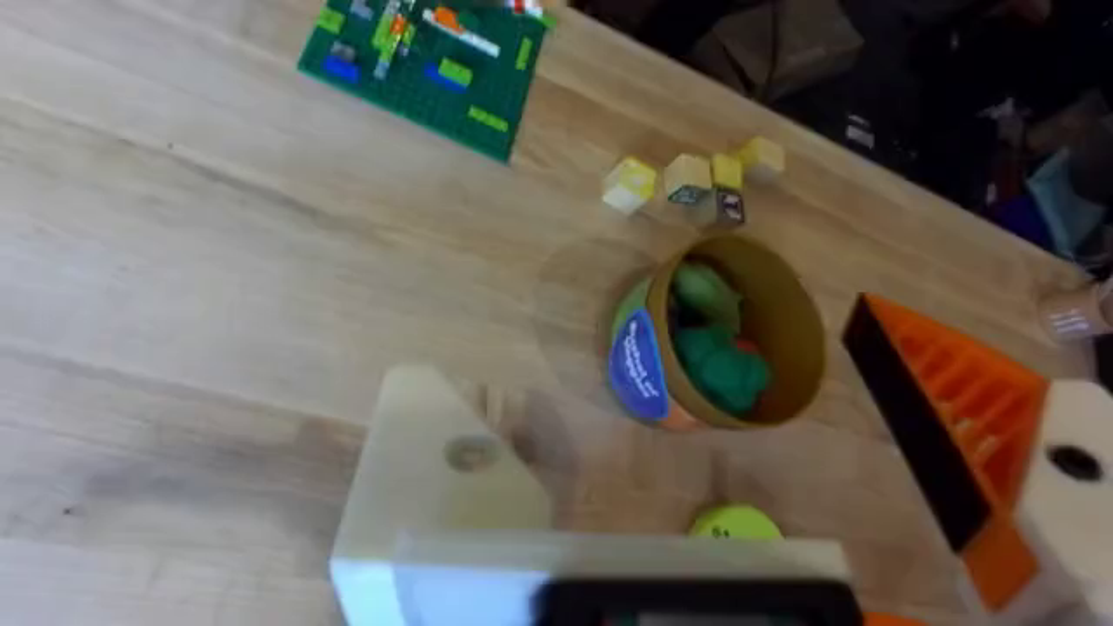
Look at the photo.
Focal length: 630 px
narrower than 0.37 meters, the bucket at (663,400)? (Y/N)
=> Y
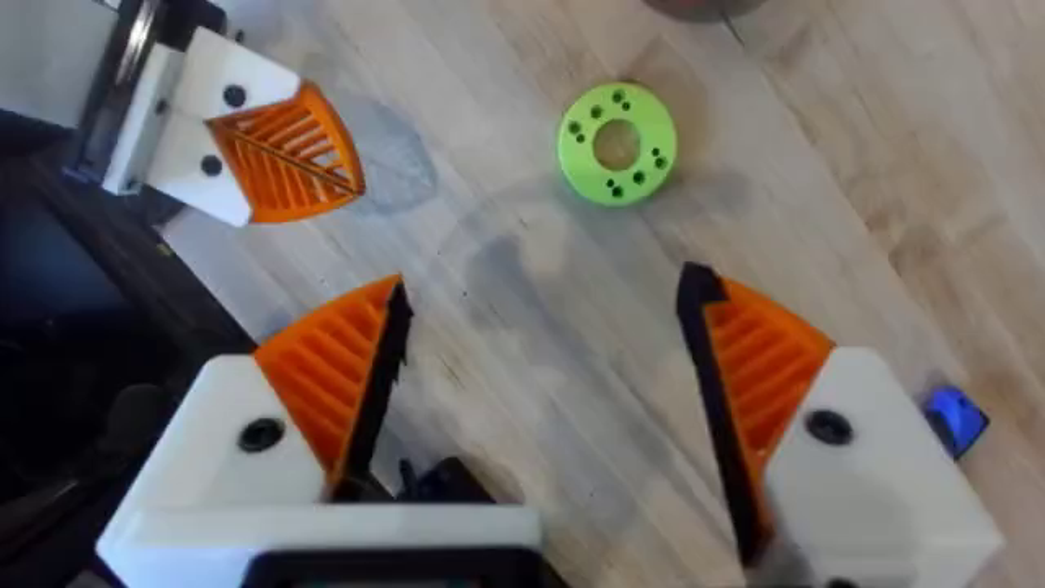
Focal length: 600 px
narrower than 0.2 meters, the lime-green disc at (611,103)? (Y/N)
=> Y
